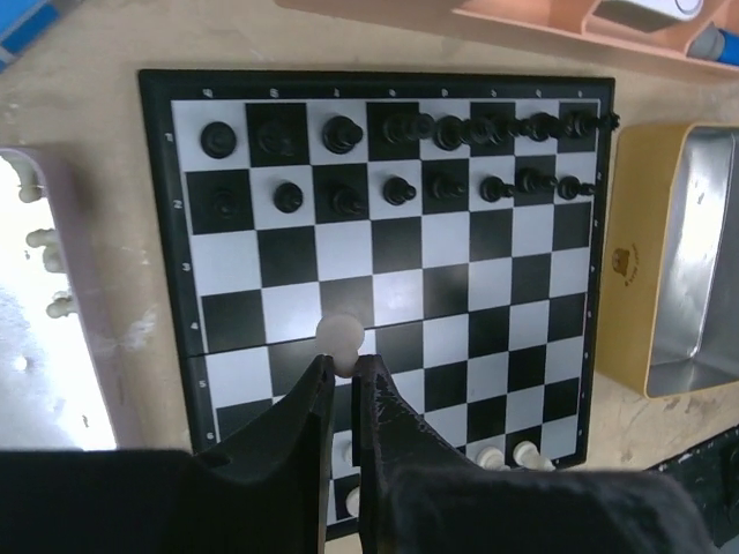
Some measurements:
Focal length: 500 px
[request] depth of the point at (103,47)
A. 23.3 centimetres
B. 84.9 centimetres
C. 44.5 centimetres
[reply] A
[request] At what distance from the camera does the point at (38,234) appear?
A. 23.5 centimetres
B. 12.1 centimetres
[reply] A
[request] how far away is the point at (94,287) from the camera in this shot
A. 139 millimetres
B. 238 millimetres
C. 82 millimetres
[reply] B
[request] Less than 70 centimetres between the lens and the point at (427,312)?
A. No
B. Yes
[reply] B
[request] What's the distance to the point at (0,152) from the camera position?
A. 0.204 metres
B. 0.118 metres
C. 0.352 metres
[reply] A
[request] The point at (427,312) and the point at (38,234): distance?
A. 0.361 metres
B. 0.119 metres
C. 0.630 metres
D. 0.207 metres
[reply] D
